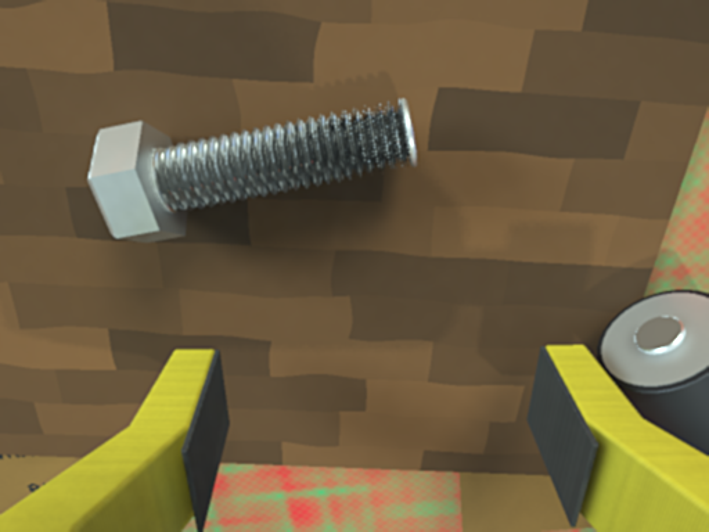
**Question:** Where does the bolt at (233, 166) sit laterally compared with the fingertips, in inches? Answer in a sentence.
**Answer:** Compared with the fingertips, the bolt at (233, 166) sits off to the side by 1.0 inches left.

**Question:** how far is the hand from the spot at pixel (118, 340) at the finger tips
Answer in inches. Answer in a sentence.
**Answer:** The spot at pixel (118, 340) is located 2.4 inches from the end effector's fingertips.

**Question:** How far apart sideways are the gripper tips and the spot at pixel (7, 47), and in what direction, in inches? Answer in a sentence.
**Answer:** To line the gripper up with the spot at pixel (7, 47), it needs to move 2.6 inches left.

**Question:** Is the spot at pixel (644, 142) left or right of the gripper, and by how much, in inches? Answer in a sentence.
**Answer:** The side-to-side move that centers the gripper on the spot at pixel (644, 142) is 1.9 inches right.

**Question:** Tell me the distance from the camera to the bolt at (233, 166). Answer in inches. Answer in a sentence.
**Answer:** The bolt at (233, 166) lies at roughly 3.6 inches from the camera.

